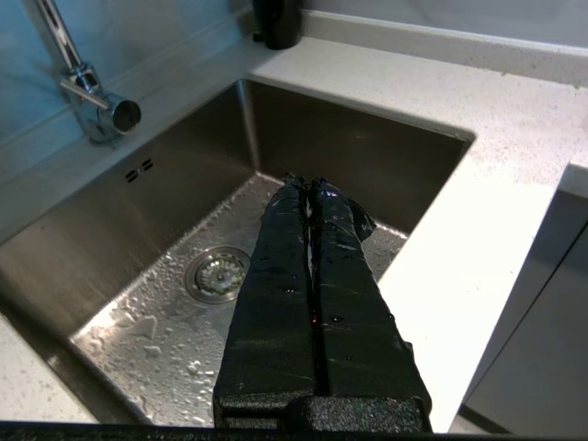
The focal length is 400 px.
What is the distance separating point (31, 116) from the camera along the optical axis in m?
0.538

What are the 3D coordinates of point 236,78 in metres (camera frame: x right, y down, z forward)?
(-0.101, -0.246, 0.693)

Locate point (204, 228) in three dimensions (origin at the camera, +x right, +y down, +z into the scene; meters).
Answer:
(-0.169, 0.016, 0.743)

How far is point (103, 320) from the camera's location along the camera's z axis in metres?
0.621

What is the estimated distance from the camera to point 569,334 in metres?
0.660

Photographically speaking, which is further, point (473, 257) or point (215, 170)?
point (215, 170)

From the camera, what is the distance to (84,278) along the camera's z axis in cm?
58.4

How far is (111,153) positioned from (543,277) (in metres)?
0.665

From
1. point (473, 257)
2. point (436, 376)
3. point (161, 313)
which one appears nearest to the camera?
point (436, 376)

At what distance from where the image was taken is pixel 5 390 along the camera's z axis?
32.5cm

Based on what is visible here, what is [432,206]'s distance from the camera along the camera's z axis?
433 mm

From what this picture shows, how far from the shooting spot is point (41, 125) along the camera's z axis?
550 mm

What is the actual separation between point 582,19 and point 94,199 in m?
0.692

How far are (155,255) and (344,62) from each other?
1.510 feet

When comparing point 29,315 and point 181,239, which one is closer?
point 29,315

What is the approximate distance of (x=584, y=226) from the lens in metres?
0.522

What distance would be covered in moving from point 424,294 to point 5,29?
0.577m
